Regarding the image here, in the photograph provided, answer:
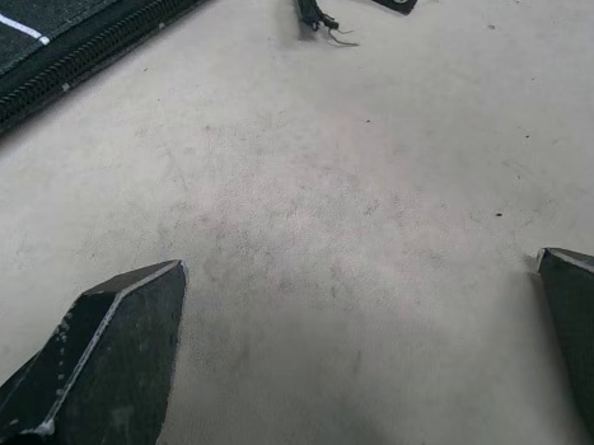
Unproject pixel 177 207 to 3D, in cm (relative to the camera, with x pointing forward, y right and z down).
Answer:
(11.7, -2.7, -0.3)

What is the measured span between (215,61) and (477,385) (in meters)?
0.108

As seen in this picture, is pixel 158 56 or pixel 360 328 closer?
pixel 360 328

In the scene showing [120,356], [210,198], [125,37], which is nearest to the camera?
[120,356]

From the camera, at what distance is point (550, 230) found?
108 millimetres

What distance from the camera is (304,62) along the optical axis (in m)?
0.141

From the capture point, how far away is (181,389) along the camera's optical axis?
0.089 metres

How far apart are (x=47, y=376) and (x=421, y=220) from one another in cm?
7.9

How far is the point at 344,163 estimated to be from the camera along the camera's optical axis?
121 millimetres

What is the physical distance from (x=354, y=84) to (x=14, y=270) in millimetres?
93

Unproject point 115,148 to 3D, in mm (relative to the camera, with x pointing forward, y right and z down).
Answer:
(127, -45, -18)

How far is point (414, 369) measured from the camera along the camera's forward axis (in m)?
0.093

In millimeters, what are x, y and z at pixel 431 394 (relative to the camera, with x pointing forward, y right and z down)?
(89, 25, 32)

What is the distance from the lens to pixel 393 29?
148 mm

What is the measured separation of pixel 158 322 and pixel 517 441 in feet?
0.214

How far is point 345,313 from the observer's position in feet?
0.328

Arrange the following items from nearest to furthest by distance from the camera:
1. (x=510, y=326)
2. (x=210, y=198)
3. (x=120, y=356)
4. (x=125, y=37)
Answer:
1. (x=120, y=356)
2. (x=510, y=326)
3. (x=210, y=198)
4. (x=125, y=37)

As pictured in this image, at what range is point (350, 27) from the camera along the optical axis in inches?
5.86

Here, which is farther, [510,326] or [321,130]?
[321,130]

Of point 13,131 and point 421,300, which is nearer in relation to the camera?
point 421,300

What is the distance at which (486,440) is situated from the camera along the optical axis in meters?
0.084

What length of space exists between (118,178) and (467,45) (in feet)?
0.332

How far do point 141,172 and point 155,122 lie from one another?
0.016 meters
